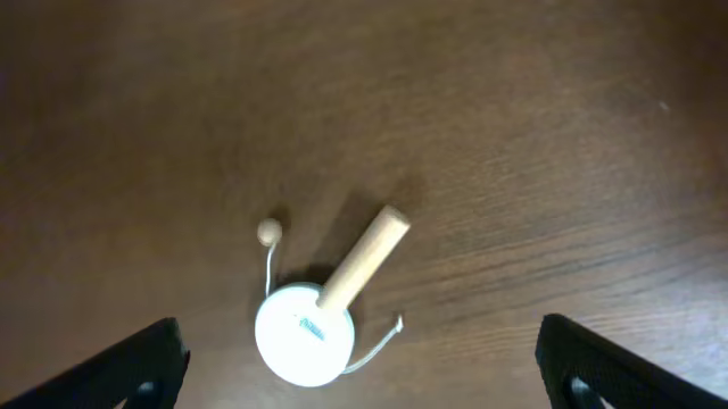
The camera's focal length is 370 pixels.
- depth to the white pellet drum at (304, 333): 18.2 centimeters
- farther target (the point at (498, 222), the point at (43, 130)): the point at (43, 130)
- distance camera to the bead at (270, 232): 18.6 centimeters
